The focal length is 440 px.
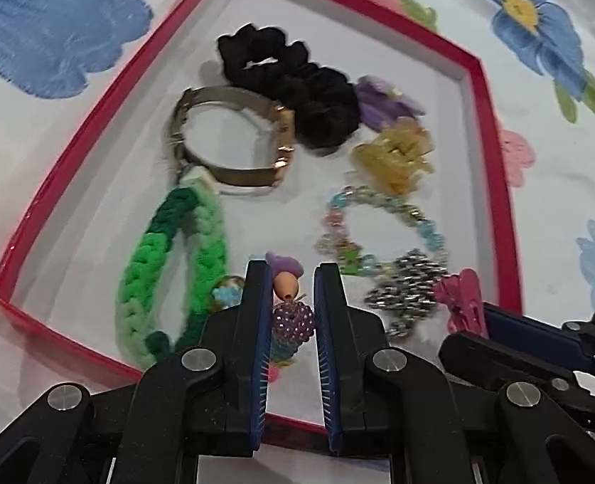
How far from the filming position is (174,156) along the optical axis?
7.44 inches

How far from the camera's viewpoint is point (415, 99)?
0.955ft

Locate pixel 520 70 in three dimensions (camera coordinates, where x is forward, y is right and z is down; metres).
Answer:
(0.383, 0.231, -0.166)

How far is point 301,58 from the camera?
0.772 ft

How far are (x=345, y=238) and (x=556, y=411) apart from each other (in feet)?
0.493

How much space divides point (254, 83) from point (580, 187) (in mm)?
313

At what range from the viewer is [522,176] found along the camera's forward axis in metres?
0.307

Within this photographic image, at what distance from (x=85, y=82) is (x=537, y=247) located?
296 millimetres

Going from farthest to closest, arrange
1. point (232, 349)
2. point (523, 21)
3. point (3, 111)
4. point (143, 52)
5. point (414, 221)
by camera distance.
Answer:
point (523, 21) → point (414, 221) → point (143, 52) → point (3, 111) → point (232, 349)

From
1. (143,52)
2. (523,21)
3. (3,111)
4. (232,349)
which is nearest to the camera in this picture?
(232,349)

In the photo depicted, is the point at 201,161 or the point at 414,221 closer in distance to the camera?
the point at 201,161

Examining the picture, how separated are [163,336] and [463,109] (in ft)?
0.888

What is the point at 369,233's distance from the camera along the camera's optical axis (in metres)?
0.217

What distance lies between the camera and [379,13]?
0.295 m

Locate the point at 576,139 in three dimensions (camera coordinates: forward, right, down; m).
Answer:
(0.385, 0.295, -0.095)

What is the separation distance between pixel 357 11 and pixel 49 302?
11.24 inches

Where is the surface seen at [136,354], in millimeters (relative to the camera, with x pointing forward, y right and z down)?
(142, -55, 41)

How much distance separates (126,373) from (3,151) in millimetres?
103

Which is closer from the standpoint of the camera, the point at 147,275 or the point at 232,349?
the point at 232,349

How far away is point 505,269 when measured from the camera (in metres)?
0.215

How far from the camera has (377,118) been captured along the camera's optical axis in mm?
257

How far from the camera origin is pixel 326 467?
0.486 ft

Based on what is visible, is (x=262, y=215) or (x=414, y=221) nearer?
(x=262, y=215)
